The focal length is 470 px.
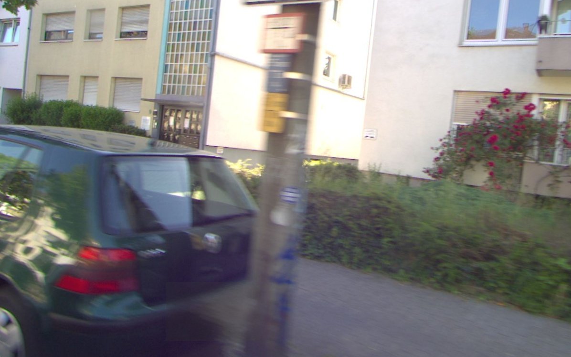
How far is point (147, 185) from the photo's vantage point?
2.60m

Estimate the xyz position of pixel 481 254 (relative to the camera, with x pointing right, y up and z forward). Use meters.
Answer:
(2.48, -0.92, 5.92)

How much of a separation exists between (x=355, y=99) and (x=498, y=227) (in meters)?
20.0

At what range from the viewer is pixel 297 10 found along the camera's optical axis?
8.00ft

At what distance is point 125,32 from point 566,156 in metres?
16.8

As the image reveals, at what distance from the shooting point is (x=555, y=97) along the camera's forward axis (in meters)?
11.3

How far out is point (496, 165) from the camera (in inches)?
399

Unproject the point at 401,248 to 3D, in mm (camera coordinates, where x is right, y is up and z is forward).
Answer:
(1458, -836, 5872)

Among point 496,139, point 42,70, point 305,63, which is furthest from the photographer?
point 42,70

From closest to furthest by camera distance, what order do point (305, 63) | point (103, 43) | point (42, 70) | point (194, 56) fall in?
point (305, 63), point (194, 56), point (103, 43), point (42, 70)

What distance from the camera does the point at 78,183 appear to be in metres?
2.50

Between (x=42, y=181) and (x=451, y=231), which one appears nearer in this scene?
(x=42, y=181)

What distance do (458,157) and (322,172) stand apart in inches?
163

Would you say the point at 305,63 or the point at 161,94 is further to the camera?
the point at 161,94

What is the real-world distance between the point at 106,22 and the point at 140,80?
310cm

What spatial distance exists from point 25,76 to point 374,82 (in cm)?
1763

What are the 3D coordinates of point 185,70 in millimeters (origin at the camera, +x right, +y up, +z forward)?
(-3928, 4143, 18710)

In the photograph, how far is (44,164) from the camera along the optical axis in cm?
270

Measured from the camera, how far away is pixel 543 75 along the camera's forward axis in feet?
36.7

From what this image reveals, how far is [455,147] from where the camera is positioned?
441 inches

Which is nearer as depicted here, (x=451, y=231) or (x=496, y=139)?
(x=451, y=231)

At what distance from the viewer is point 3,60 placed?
24232 mm

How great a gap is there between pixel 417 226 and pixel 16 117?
20211 millimetres
